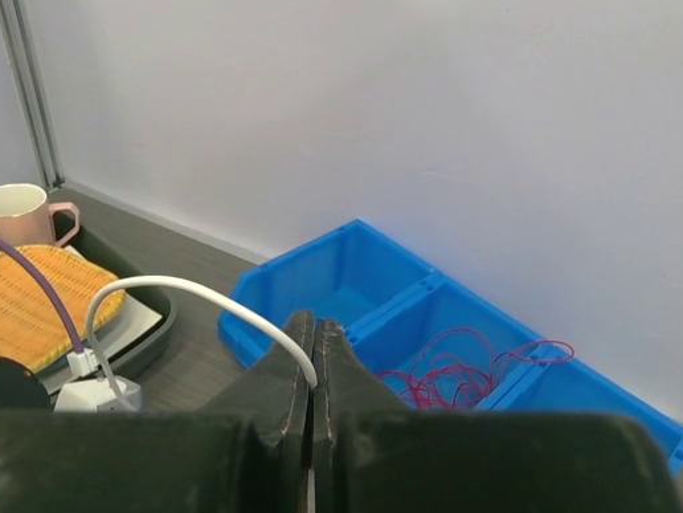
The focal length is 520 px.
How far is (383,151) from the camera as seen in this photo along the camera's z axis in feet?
2.156

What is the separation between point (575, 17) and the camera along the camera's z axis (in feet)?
1.646

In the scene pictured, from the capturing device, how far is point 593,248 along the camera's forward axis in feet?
1.992

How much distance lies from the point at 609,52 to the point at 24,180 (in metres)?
0.914

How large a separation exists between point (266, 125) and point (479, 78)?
289 millimetres

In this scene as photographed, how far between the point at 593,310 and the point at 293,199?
1.391ft

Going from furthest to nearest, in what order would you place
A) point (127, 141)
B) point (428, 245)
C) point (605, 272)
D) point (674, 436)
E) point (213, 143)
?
point (127, 141) → point (213, 143) → point (428, 245) → point (605, 272) → point (674, 436)

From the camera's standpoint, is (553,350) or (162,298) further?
(162,298)

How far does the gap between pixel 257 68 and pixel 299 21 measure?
88mm

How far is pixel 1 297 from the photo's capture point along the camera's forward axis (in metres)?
0.592

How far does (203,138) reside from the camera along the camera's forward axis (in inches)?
30.10

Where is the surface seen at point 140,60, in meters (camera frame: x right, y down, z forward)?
(-0.288, -0.281, 0.735)

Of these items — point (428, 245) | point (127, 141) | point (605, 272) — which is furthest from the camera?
point (127, 141)

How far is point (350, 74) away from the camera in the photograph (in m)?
0.622

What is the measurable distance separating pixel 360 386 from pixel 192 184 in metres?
0.782

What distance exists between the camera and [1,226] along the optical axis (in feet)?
2.102

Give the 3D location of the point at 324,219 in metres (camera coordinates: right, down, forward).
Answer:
(-0.025, -0.053, 0.751)

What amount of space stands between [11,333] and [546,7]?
64.9 cm

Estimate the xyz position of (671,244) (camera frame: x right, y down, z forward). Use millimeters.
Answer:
(357, -13, 569)

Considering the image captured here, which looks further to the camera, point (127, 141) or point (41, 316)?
point (127, 141)

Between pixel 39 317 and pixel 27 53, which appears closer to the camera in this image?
pixel 39 317

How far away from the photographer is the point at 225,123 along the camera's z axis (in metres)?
0.734

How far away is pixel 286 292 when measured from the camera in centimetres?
67.3
